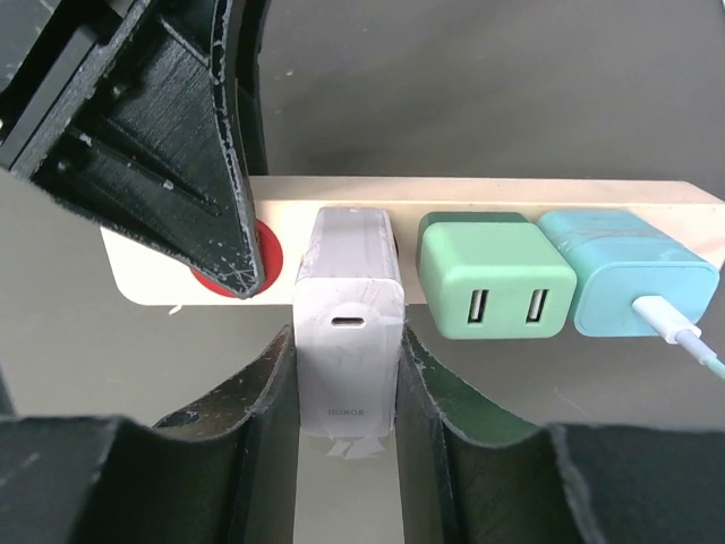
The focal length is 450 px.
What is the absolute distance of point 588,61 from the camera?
0.217 meters

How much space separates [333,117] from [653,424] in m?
0.226

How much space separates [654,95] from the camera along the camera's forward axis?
214 mm

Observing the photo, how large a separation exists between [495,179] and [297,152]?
0.360 feet

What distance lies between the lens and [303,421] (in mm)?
133

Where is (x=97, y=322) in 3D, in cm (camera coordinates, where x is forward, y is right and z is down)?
(25.4, -15.2, 2.7)

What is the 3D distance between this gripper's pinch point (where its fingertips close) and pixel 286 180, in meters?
0.066

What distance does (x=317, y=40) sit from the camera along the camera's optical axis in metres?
0.232

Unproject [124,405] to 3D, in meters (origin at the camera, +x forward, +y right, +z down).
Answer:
(0.254, -0.137, 0.075)

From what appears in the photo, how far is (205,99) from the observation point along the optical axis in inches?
4.92

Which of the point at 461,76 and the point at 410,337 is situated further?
the point at 461,76

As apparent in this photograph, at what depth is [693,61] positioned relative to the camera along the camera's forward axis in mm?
212

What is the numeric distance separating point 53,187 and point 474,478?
5.45 inches

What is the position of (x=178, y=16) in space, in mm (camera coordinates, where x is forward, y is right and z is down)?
(112, -47, -66)

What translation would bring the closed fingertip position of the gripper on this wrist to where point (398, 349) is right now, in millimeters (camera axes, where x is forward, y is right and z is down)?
(-26, 14, 0)

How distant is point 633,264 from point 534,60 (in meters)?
0.139

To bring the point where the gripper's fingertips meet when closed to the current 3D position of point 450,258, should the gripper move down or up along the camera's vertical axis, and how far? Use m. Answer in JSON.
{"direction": "up", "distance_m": 0.025}

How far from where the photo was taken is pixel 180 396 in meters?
0.249

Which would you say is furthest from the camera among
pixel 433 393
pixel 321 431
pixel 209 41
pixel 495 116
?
pixel 495 116

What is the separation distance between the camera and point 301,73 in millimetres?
234

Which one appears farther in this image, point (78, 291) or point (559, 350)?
point (78, 291)

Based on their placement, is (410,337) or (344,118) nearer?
(410,337)

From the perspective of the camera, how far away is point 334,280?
114 mm

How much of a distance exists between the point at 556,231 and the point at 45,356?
0.925 feet

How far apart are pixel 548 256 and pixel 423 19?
0.524 ft

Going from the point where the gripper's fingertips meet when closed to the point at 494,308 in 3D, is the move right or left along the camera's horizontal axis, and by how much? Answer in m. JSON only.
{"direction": "right", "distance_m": 0.042}

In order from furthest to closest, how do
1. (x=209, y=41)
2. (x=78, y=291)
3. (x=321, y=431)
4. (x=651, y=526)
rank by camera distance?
(x=78, y=291) → (x=321, y=431) → (x=209, y=41) → (x=651, y=526)
